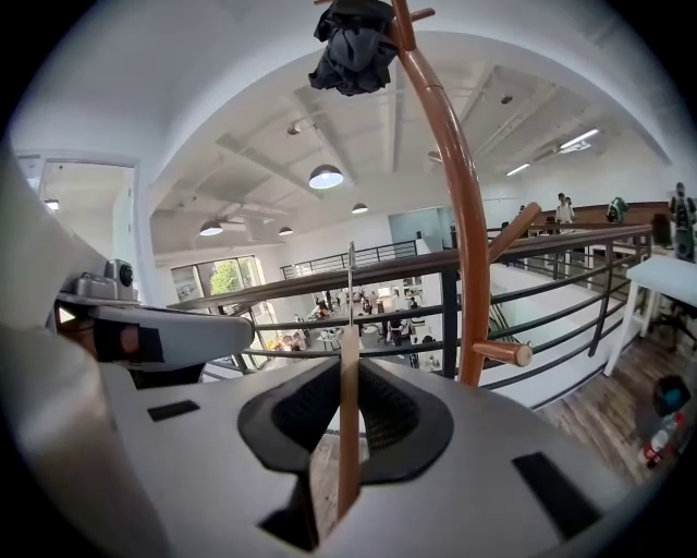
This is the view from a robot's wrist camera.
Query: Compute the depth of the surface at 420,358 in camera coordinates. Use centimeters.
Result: 319.8
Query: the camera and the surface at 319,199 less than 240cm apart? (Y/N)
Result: N
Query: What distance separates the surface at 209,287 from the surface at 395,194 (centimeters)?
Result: 709.3
